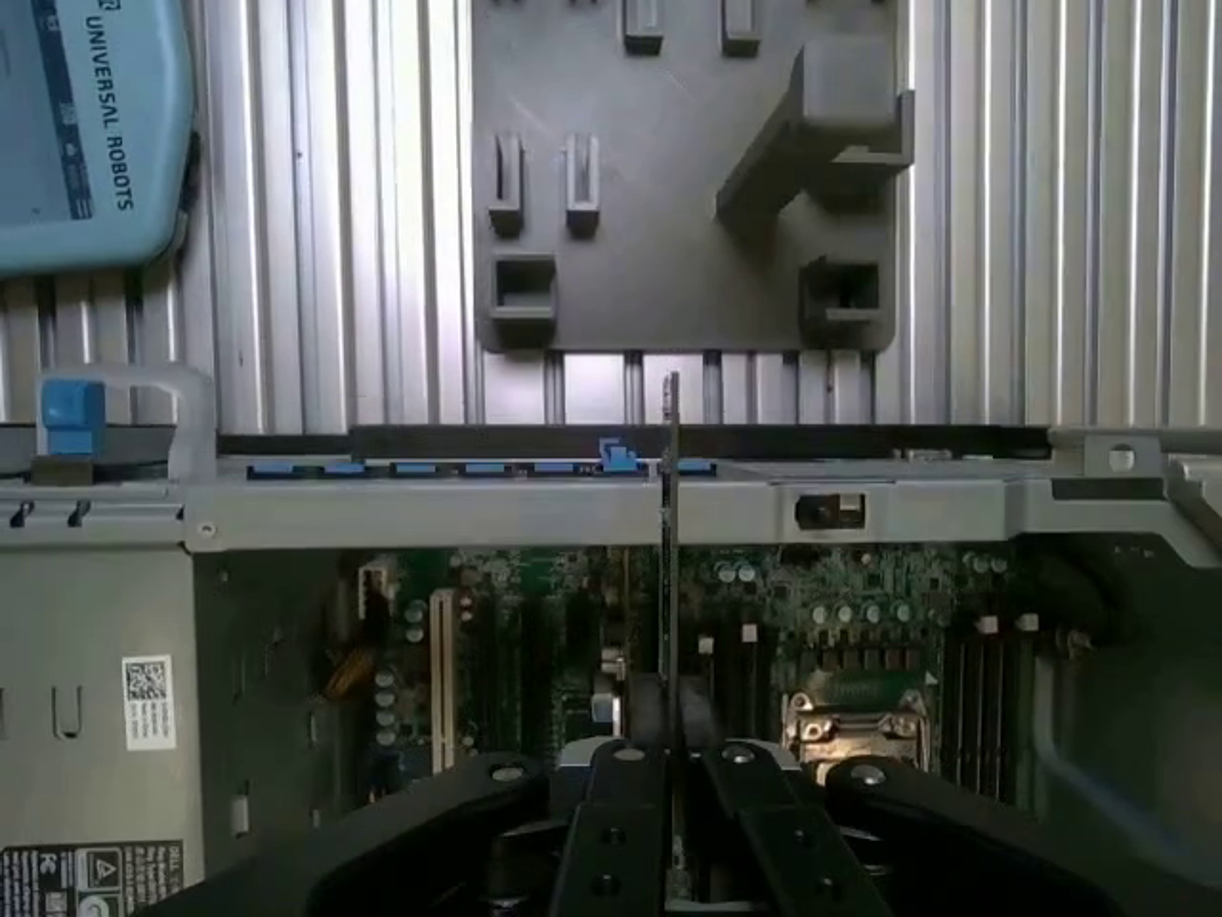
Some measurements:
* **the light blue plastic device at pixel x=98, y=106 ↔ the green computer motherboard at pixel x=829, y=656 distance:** 40.6cm
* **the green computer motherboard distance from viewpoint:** 35.7cm
